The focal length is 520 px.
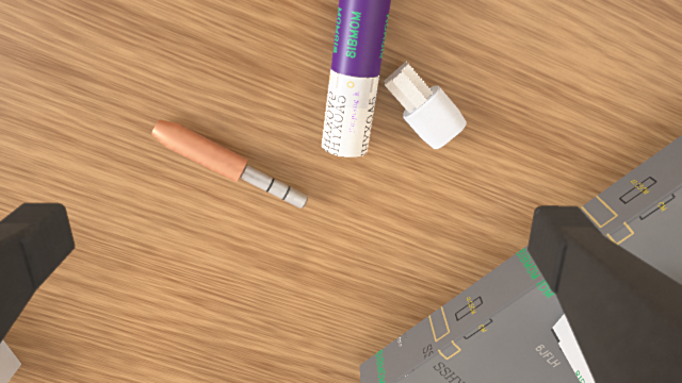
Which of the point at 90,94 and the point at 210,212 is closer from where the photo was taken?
the point at 90,94

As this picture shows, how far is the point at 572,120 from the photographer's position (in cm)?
21.5

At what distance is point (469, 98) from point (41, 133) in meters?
0.17

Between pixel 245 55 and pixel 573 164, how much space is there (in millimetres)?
144

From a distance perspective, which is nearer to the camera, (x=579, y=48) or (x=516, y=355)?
(x=579, y=48)

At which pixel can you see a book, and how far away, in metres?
(521, 302), 0.223 metres

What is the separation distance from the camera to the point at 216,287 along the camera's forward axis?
24.8cm

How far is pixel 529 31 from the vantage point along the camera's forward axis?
0.655 feet

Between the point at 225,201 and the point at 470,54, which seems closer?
the point at 470,54

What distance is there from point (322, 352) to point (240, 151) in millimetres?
114

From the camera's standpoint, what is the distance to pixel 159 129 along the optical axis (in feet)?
0.67

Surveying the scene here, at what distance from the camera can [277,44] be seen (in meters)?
0.20

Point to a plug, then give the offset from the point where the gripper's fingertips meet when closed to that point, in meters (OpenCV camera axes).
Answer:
(222, 161), offset (-0.039, -0.020, 0.099)

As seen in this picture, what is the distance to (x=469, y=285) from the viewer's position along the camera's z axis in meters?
0.25

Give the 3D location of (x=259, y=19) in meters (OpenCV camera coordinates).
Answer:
(-0.031, -0.065, 0.196)

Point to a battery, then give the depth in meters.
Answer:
[354, 76], 0.188 meters

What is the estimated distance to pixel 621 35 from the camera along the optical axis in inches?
7.90

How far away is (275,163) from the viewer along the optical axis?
0.22m

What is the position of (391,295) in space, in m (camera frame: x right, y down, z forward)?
(0.024, 0.050, 0.251)

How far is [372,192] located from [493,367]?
0.322 ft
